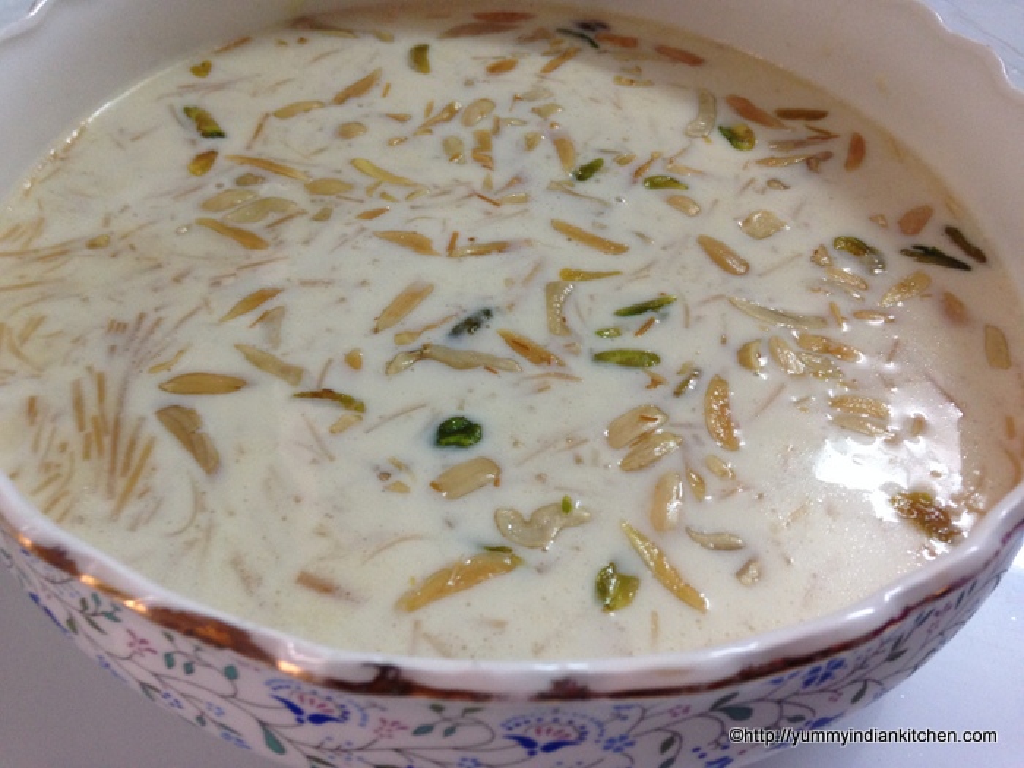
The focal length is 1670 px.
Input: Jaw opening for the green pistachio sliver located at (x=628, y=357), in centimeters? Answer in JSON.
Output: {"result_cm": 0.3}
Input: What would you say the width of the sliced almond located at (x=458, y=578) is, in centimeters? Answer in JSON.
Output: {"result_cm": 0.5}
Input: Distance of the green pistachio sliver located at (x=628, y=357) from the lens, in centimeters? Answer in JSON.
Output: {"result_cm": 33.1}
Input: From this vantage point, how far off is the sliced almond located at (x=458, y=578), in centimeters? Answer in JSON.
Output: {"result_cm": 29.2}
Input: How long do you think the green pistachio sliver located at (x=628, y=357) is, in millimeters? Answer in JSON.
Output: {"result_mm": 13}
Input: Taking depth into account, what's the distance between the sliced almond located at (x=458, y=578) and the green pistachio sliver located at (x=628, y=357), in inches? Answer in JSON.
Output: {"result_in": 2.5}
